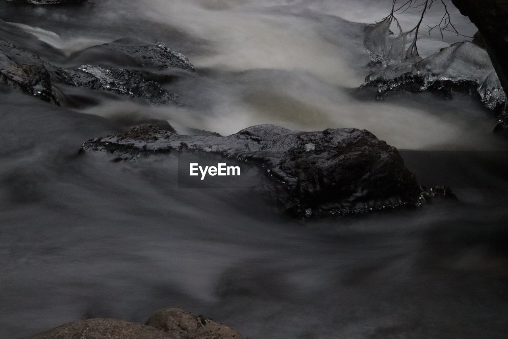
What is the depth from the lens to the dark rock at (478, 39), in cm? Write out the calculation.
Edges: (477, 31), (485, 49)
True size across the view ≈ 33.5 cm
Size in the image = sqrt((485 - 477)^2 + (49 - 31)^2) = 20 px
Focal length ≈ 500 px
Distance = focal length * true size / size in the image = 500 * 33.5 / 20 = 837.5 cm
